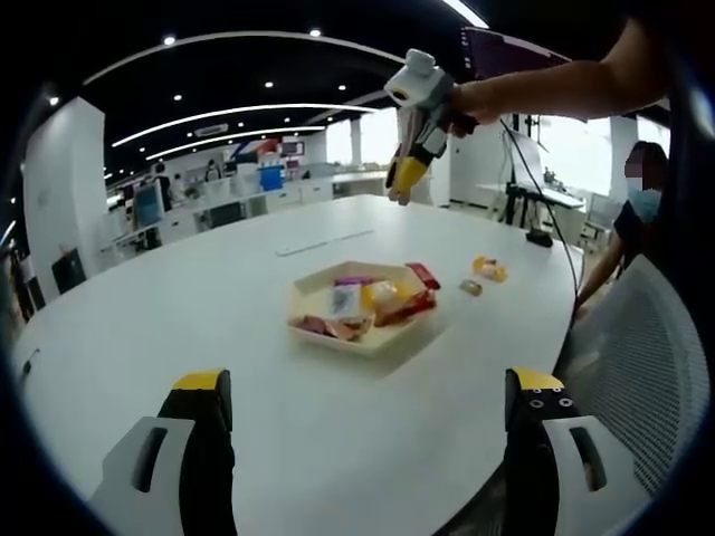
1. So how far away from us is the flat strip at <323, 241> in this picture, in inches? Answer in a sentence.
The flat strip at <323, 241> sits 25.4 in from the camera.
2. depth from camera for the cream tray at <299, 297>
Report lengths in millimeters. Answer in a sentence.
The range from the camera to the cream tray at <299, 297> is 365 mm.
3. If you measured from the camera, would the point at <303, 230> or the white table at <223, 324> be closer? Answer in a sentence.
Of the point at <303, 230> and the white table at <223, 324>, the one in front from the camera's view is the white table at <223, 324>.
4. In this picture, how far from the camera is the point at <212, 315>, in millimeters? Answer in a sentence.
The camera sees the point at <212, 315> at a depth of 342 mm.
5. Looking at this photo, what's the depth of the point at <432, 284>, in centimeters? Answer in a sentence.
The point at <432, 284> lies at roughly 40.1 cm from the camera.
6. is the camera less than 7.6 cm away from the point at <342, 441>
no
